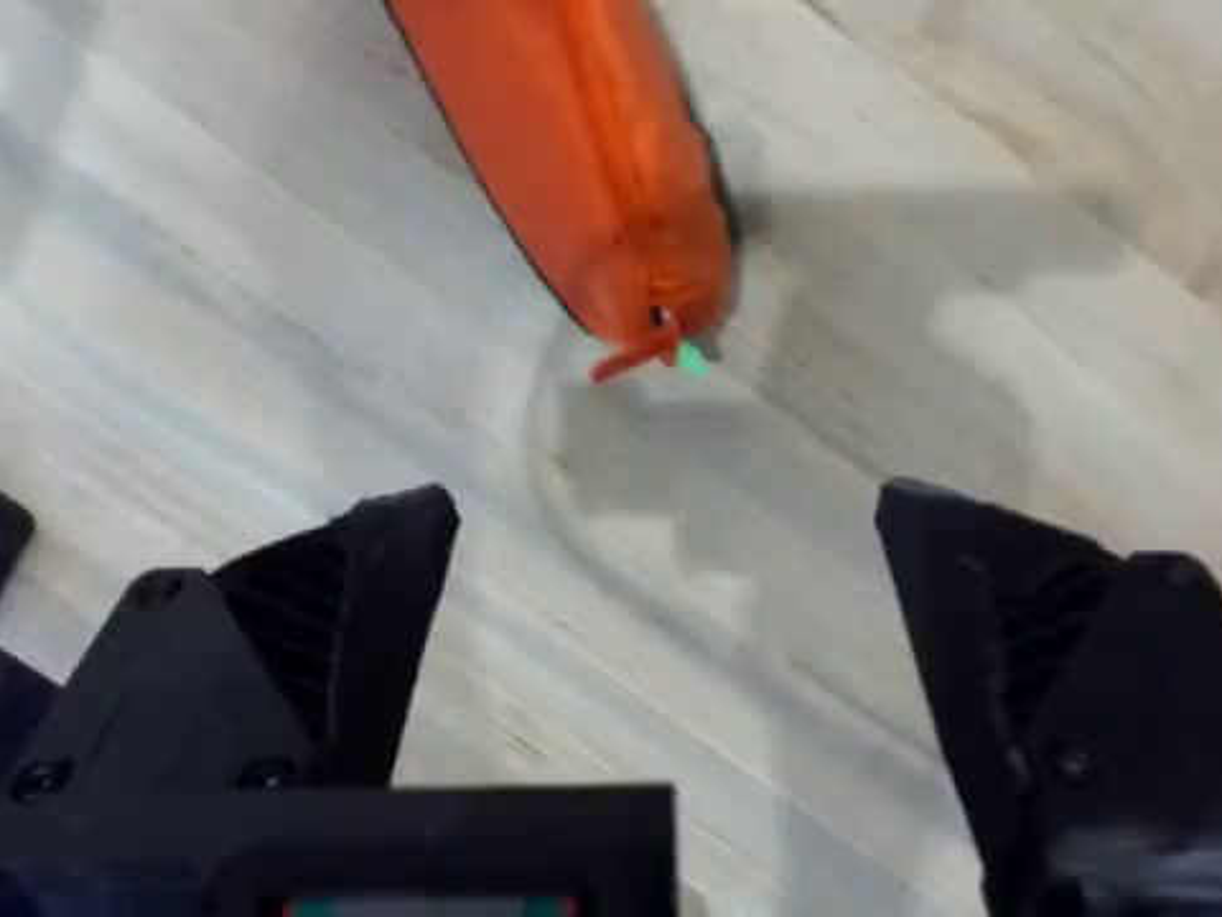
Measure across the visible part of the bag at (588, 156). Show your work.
Physical size: about 8.3 cm
Edge pixels: (491, 207), (690, 104)
Size in pixels = sqrt((690 - 491)^2 + (207 - 104)^2) = 224 px
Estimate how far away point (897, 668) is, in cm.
41.6
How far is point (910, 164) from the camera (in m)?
0.369
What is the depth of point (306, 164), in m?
0.385
